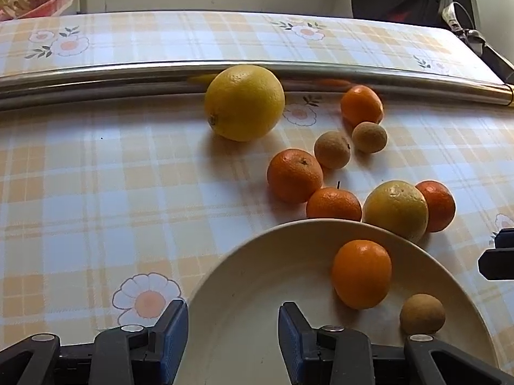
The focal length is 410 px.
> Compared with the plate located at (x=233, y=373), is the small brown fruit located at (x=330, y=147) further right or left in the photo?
right
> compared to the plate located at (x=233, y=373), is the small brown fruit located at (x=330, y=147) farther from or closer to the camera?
farther
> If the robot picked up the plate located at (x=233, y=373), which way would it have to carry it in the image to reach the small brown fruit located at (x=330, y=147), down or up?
up
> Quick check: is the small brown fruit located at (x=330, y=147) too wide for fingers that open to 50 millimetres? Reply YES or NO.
NO
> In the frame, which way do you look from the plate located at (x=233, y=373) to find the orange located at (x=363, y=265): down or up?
up
